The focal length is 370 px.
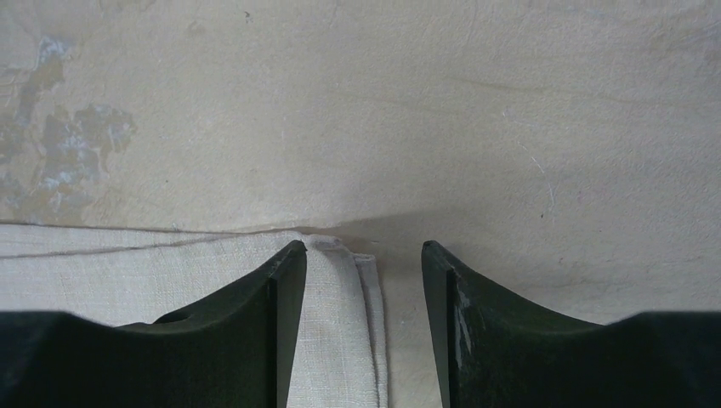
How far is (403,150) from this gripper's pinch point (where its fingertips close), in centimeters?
4.6

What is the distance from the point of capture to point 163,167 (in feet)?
0.603

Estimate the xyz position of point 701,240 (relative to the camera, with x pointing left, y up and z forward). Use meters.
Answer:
(-0.128, -0.012, 0.140)

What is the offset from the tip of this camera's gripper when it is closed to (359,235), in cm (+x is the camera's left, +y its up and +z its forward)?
(0.2, 0.4, 1.7)

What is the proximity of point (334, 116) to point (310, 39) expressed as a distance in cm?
3.6

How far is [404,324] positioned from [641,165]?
11.6 cm

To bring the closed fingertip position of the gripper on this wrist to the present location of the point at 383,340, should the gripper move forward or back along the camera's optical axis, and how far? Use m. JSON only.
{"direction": "forward", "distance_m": 0.019}

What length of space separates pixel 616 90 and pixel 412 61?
0.263 ft

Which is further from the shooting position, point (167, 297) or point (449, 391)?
point (167, 297)

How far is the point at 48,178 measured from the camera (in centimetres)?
19.9

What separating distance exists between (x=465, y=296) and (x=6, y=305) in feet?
0.881

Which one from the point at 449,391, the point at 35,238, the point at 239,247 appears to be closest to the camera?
the point at 449,391

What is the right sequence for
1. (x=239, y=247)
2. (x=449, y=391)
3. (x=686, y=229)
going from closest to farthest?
(x=449, y=391), (x=686, y=229), (x=239, y=247)

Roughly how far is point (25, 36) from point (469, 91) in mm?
231

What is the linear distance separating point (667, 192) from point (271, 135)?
0.165 meters

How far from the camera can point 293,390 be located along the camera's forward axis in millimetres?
180

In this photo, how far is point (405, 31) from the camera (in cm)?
15.5

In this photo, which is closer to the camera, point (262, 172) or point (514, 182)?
point (514, 182)

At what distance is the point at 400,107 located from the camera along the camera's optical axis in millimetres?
158

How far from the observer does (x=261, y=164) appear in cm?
17.3

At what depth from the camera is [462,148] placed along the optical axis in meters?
0.154

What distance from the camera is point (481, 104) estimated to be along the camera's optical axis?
151 mm

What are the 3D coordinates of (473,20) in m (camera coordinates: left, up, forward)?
(-0.043, 0.077, 0.149)

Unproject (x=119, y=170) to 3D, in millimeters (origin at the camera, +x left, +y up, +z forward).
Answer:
(128, 21, 189)

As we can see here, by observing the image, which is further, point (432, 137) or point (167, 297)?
point (167, 297)

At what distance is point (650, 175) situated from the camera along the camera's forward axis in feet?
0.462

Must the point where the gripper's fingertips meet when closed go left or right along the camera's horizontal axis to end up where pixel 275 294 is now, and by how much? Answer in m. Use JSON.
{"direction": "left", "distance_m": 0.023}
